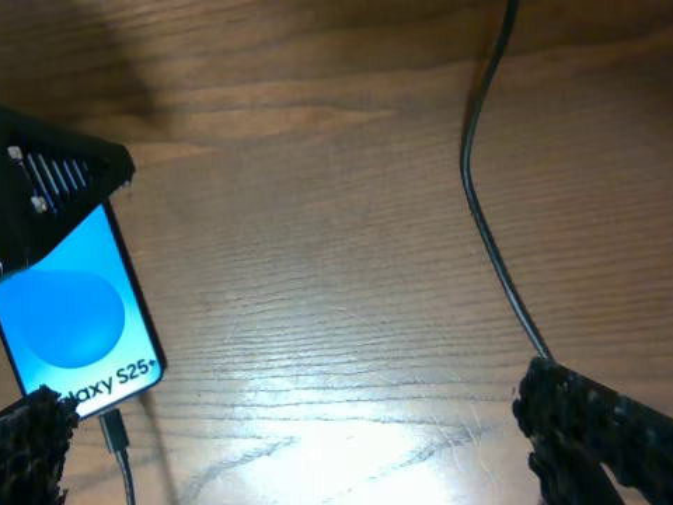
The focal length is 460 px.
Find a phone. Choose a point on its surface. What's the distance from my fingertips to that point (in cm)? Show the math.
Where the fingertips would meet: at (273, 417), depth ≈ 9.5 cm
Phone: at (69, 307), depth ≈ 28.1 cm
Forward = object depth - fingertip depth = 28.1 - 9.5 = 18.6 cm
Right of the fingertips ≈ -12.7 cm
Down from the fingertips ≈ 0.1 cm
Straight-line distance = √(forward² + right² + down²) = √(18.6² + (-12.7)² + 0.1²) = 22.5 cm
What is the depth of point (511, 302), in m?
0.247
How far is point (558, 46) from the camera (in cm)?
23.2
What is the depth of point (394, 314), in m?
0.259
